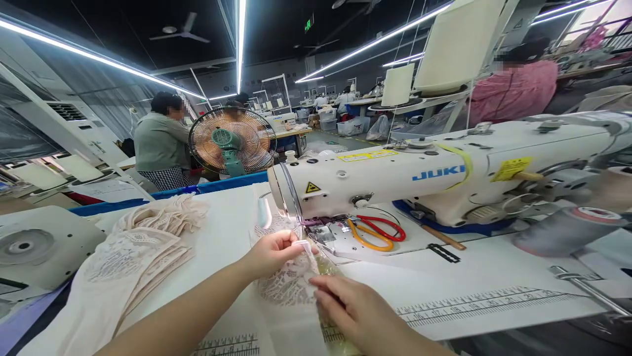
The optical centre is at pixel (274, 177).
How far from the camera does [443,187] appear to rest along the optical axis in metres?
0.227

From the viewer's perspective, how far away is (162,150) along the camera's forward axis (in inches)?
47.07

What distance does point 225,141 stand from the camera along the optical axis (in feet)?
2.349

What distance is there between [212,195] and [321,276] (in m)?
0.538

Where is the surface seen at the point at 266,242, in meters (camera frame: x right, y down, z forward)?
(-0.013, 0.137, 0.246)

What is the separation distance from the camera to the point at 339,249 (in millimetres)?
320

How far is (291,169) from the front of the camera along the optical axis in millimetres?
225

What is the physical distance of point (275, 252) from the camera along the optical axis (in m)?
0.233

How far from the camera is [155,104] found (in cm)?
113.0

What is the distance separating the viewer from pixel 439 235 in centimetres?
30.9

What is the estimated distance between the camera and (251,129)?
91.3 centimetres

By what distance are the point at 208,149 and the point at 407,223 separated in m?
0.952

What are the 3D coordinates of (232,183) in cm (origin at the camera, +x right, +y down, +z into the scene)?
(-20.4, 3.6, 75.1)

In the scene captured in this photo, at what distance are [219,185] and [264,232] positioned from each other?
0.457m

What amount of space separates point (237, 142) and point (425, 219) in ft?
2.988

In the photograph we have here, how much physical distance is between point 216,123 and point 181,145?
526 mm

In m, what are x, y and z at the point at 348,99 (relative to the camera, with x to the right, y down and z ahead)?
(1.849, -2.596, 3.904)
